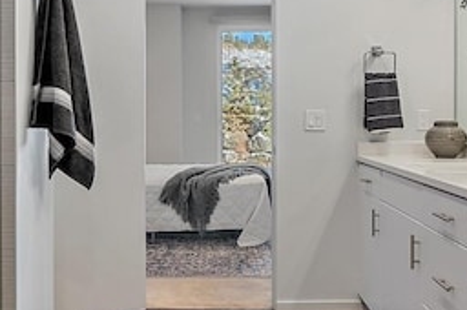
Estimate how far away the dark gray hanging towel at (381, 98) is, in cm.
360.5
